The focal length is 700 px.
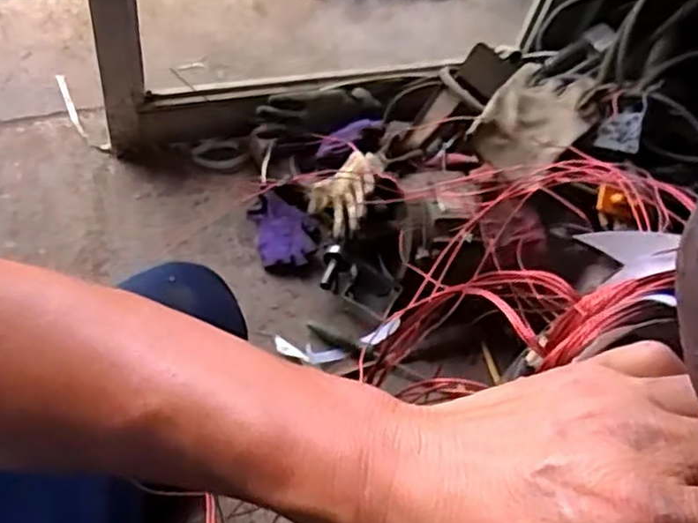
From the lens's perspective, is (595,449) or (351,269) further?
(351,269)

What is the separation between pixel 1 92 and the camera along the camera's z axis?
1.179m

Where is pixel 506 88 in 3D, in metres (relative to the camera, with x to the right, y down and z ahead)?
(0.218, -0.241, 0.986)

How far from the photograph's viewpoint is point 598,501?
0.203 metres

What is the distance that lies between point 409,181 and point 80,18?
0.768m

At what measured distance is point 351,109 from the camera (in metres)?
1.133

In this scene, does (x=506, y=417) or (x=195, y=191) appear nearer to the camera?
(x=506, y=417)

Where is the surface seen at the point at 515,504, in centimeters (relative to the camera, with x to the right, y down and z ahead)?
(4.8, 7.1, 21.2)

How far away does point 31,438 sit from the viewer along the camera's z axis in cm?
26.9

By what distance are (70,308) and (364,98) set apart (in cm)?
90.9

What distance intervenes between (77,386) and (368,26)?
4.156ft

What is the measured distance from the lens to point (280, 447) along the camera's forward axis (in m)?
0.236

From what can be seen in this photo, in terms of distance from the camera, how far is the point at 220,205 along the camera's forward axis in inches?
43.82

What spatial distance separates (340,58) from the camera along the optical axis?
4.440ft

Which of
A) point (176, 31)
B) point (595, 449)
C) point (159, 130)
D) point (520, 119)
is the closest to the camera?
point (595, 449)

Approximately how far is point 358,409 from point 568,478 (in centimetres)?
7.4

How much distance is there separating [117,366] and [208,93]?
2.944 ft

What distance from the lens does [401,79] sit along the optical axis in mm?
1141

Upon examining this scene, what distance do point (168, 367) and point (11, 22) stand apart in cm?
124.3

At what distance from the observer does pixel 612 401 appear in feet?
0.763

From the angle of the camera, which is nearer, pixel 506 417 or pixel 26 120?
pixel 506 417

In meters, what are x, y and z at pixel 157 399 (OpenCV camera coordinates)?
(-0.069, 0.050, 0.249)

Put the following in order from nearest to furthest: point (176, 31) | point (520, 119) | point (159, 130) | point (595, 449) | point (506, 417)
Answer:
point (595, 449) → point (506, 417) → point (520, 119) → point (159, 130) → point (176, 31)
